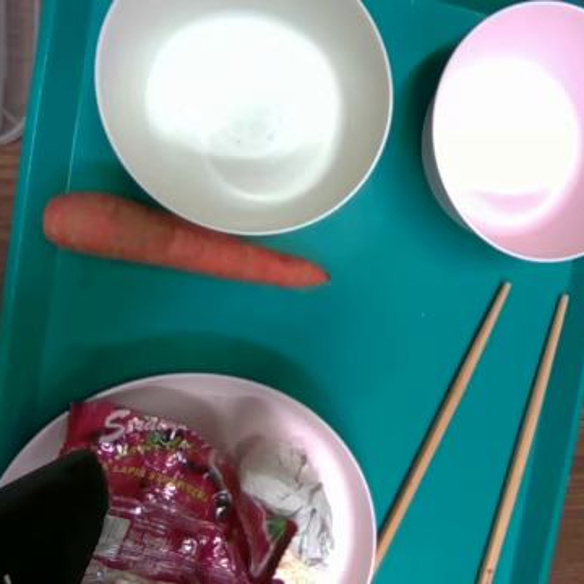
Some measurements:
- In the camera image, does the red wrapper fail to be on the gripper's right?
- Yes.
- Scanning the gripper right-to-left across the camera view, does it line up with the red wrapper before or after crossing where it is now?
- After.
